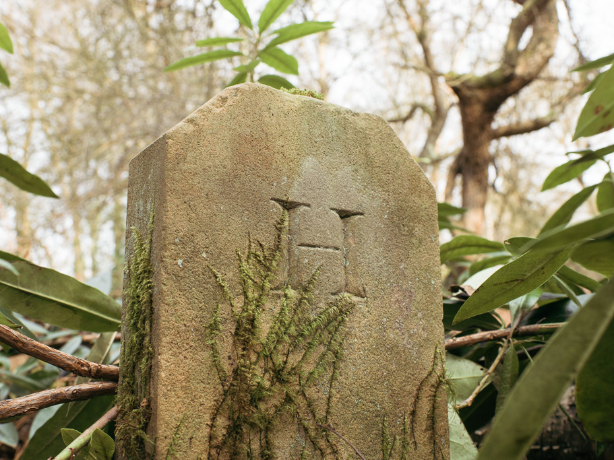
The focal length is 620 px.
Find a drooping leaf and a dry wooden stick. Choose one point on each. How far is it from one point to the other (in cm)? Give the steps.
Drooping leaf: pixel (513, 282), depth ≈ 57.1 cm
Dry wooden stick: pixel (502, 335), depth ≈ 73.3 cm
Difference across the image ≈ 8.6 cm
Depth difference = 73.3 - 57.1 = 16.2 cm
Distance = sqrt(difference across the image^2 + depth difference^2) = sqrt(8.6^2 + 16.2^2) = 18.3 cm
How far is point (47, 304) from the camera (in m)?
0.66
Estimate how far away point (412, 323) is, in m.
0.64
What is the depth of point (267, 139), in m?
0.59
